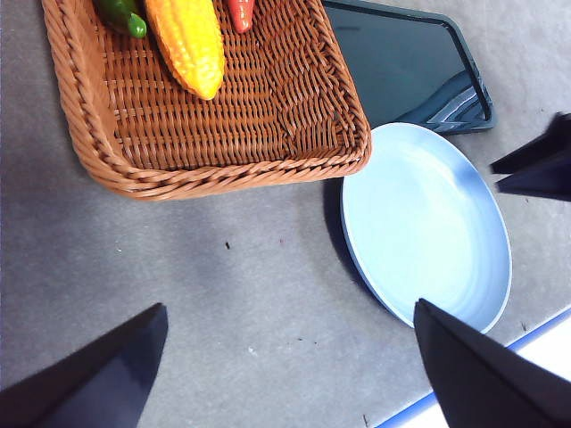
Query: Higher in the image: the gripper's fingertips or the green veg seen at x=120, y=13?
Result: The green veg seen at x=120, y=13.
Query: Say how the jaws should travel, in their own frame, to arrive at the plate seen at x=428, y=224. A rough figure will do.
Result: 13 centimetres right / 8 centimetres down / 26 centimetres forward.
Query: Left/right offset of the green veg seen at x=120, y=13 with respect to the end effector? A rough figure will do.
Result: 11 centimetres left.
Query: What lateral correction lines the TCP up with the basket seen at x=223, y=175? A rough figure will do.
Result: 4 centimetres left.
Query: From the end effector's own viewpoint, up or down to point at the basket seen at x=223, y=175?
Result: Up.
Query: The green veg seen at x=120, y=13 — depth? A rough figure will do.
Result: 26 centimetres.
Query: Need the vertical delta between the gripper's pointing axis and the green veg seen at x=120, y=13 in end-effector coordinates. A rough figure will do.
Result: 10 centimetres up.
